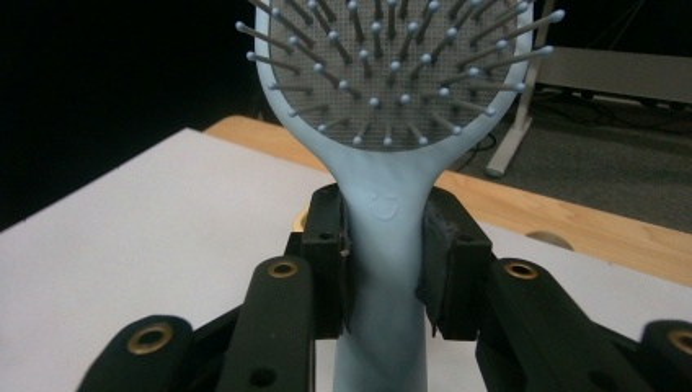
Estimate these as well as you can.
Compute the depth of the point at (563, 139) in camera coordinates. [cm] Round it. Write numbers in words. One hundred fifty-nine centimetres.
What's the extra depth of the point at (624, 120) beyond the hairbrush at (392, 123), in cm? Round it. Write numbers in words. One hundred fifty-nine centimetres.
If you stretched a string from the point at (359, 149) straight to the hairbrush at (392, 123), how long would it be, in cm? Round it. Write numbers in words. One centimetre.
I'd like the distance from the camera to the point at (524, 126). [cm] Round it. Write numbers in words. One hundred sixty-three centimetres.
please estimate depth for the point at (621, 59)
[cm] Round it. Write numbers in words. One hundred thirty centimetres.
I'm checking: the point at (268, 211) further than 20 centimetres from the camera? Return a boolean. True
camera to the point at (160, 208) distance pls
[cm] Round it. Write numbers in words. Forty-three centimetres.
